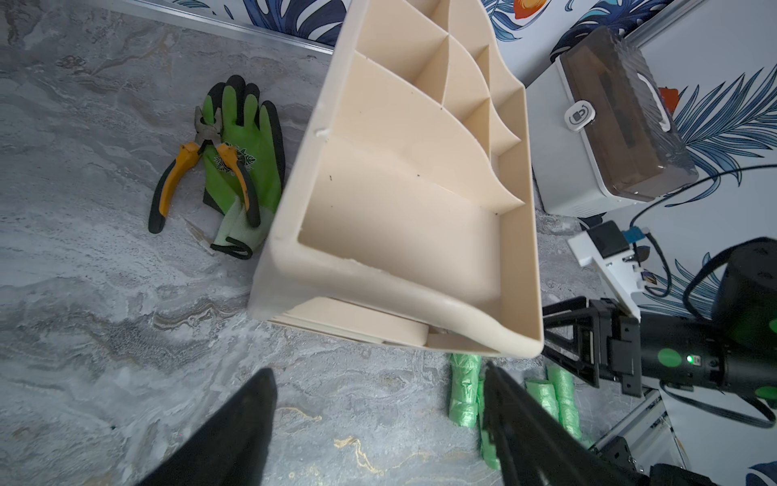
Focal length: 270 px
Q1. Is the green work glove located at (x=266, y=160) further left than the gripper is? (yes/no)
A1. Yes

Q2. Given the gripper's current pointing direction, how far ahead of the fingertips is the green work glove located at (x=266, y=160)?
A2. About 30 cm.

